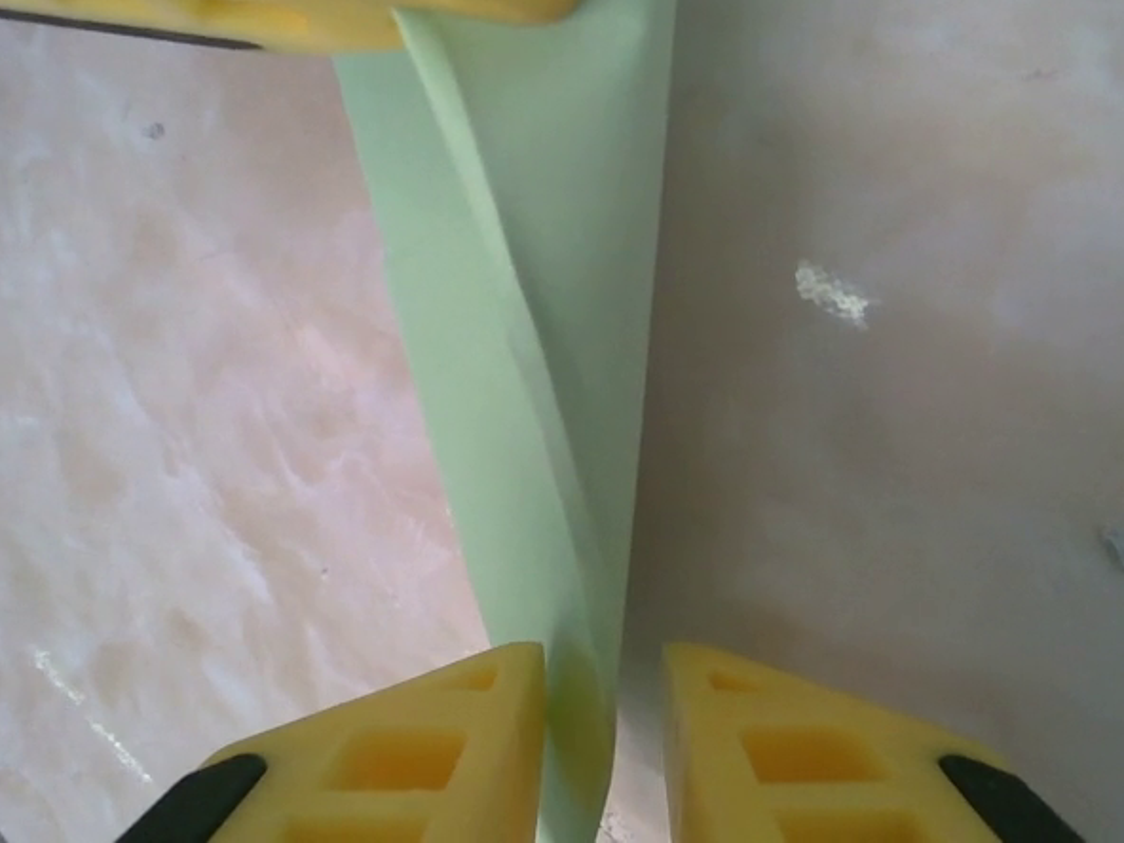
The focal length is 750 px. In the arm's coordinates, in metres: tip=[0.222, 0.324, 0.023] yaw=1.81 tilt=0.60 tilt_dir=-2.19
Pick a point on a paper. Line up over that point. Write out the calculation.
Paper: at (509, 141)
Where the gripper would land: (605, 677)
Gap right in the picture ≈ 0.006 m (measured in the arm's xy plane; from this camera angle, the point appears left of the landing spot)
Gap up in the picture ≈ 0.057 m
Picture right, in the arm's axes = (cos(yaw), sin(yaw)) = (cos(1.81), sin(1.81)) = (-0.237, 0.972)
Picture up, in the arm's axes = (-sin(yaw), cos(yaw)) = (-0.972, -0.237)
Move = gap right · picture right + gap up · picture up = 0.006 · (-0.237, 0.972) + 0.057 · (-0.972, -0.237) = (-0.057, -0.008) m
Goal = tip + move = (0.222, 0.324) + (-0.057, -0.008) = (0.165, 0.316) m
Distance to move = √((-0.057)² + (-0.008)²) = 0.058 m
Lined up before moving (within 0.02 m)? 0.058 ≥ 0.02, so no
